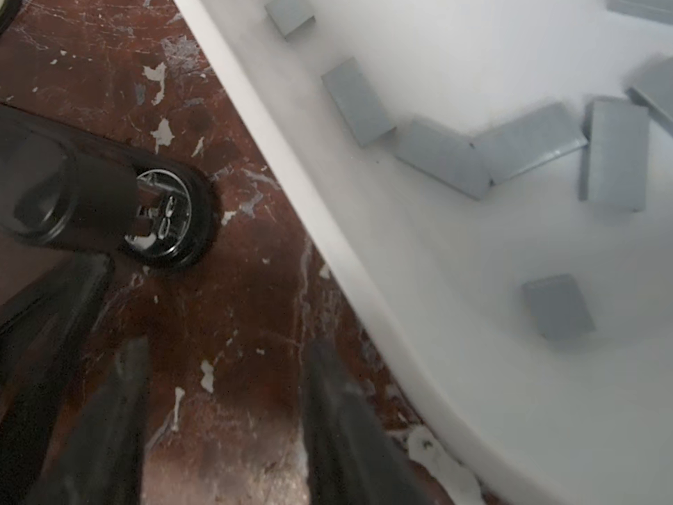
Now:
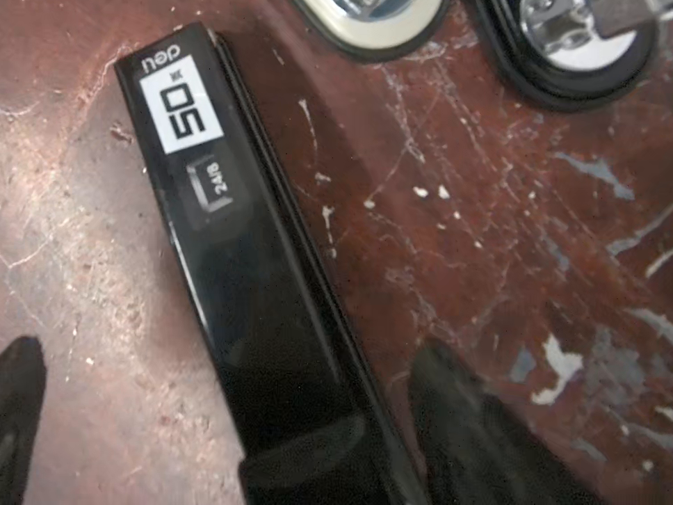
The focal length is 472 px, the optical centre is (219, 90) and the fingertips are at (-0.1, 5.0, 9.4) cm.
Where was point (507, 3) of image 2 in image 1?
out of view
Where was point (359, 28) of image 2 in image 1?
out of view
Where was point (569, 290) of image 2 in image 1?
[139, 39]
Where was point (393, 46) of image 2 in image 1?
out of view
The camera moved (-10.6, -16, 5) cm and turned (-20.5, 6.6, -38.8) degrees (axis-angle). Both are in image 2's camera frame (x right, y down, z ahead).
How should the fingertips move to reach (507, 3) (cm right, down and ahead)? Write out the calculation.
In image 1: out of view, so can't triangulate
Estimated depth: about 12.5 cm
Right of the camera = (x - centre x) * depth / focal length = (507 - 219) * 12.5 / 472 = 7.6 cm
Down from the camera = (y - centre y) * depth / focal length = (3 - 90) * 12.5 / 472 = -2.3 cm
From the fingertips = (right, down, depth) - fingertips = (7.6, -2.3, 12.5) - (-0.1, 5.0, 9.4) = (7.7, -7.3, 3.1) cm
Would closing now pinch that exact spot? no
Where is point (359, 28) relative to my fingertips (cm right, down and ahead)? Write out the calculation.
In image 1: out of view, so can't triangulate
Estimated depth: about 13.0 cm
Right of the camera = (x - centre x) * depth / focal length = (359 - 219) * 13.0 / 472 = 3.9 cm
Down from the camera = (y - centre y) * depth / focal length = (28 - 90) * 13.0 / 472 = -1.7 cm
From the fingertips = (right, down, depth) - fingertips = (3.9, -1.7, 13.0) - (-0.1, 5.0, 9.4) = (4.0, -6.7, 3.6) cm
Would closing now pinch that exact spot? no
